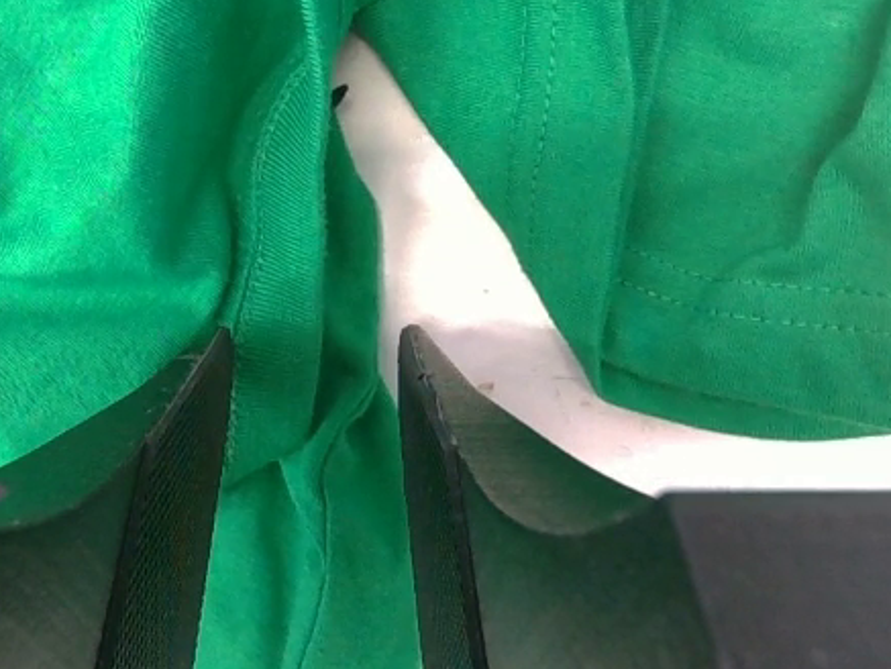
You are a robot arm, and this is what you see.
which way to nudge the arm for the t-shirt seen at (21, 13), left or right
Left.
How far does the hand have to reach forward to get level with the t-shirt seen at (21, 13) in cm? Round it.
4 cm.
